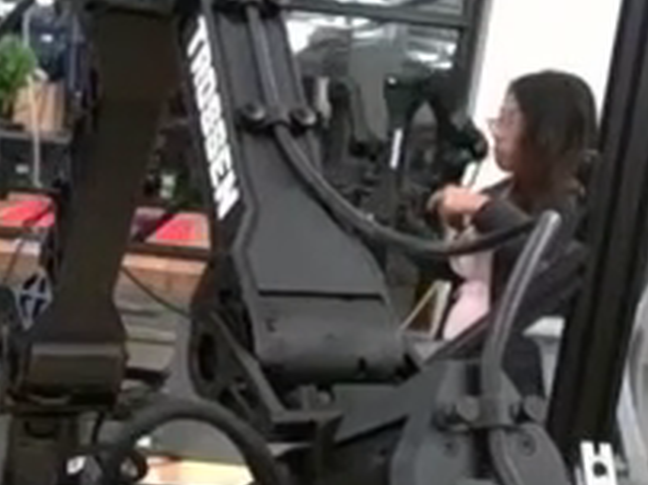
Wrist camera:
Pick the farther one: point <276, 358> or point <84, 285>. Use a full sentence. Depth comparison of point <276, 358> and point <84, 285>: the farther is point <84, 285>.
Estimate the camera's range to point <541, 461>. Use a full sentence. Along the camera's viewing axis, point <541, 461> is 32cm out.
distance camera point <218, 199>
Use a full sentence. The camera depth at point <218, 199> is 42cm.
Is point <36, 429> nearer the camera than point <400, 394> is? No
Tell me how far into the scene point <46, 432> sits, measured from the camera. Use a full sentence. From the viewpoint of this photo, point <46, 432> is 68cm away.
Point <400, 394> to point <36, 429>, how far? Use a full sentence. Measured in 3D, the distance from point <400, 394> to point <36, 429> is 41cm.
